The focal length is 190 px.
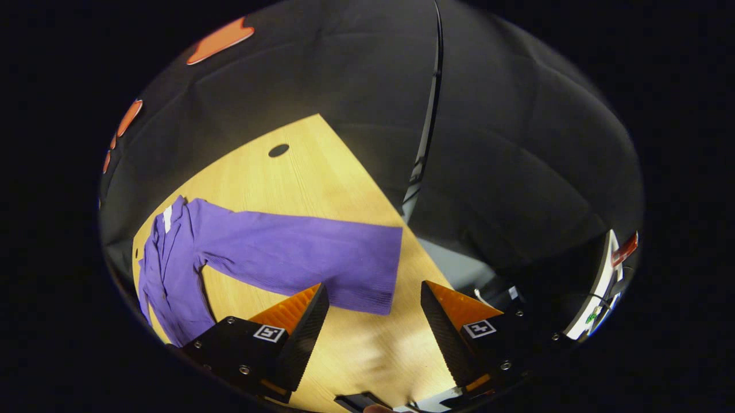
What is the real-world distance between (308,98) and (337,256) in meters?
0.467

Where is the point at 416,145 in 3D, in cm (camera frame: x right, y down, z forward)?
(17.8, -28.3, 63.1)

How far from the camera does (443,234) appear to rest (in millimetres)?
1033

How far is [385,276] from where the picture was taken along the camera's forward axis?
0.206 metres

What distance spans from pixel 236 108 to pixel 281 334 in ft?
1.740

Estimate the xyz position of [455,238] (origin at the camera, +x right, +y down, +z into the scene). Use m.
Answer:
(0.497, 0.171, 0.965)

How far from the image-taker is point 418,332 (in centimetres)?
16.3

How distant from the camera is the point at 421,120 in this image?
1.715 feet

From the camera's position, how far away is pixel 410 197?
1188 mm

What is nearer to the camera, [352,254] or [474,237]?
[352,254]

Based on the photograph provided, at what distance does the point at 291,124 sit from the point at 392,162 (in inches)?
16.76

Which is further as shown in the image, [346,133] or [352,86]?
[346,133]

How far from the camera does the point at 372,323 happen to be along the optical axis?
0.572 ft

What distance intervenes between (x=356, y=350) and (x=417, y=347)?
0.228 ft

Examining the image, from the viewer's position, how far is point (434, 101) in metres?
0.447

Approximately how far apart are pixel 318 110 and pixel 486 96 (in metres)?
0.472

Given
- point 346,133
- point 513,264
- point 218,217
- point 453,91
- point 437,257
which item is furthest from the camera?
point 437,257

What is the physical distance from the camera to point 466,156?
0.529 meters

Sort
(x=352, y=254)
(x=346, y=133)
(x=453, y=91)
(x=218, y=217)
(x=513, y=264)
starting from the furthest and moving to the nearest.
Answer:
(x=513, y=264) → (x=346, y=133) → (x=453, y=91) → (x=218, y=217) → (x=352, y=254)

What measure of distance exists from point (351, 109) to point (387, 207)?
0.404 meters

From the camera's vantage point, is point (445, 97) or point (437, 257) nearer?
point (445, 97)

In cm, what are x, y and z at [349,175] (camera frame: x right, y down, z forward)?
(-3.3, -7.2, 31.0)

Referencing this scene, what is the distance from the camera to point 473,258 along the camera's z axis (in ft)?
3.164
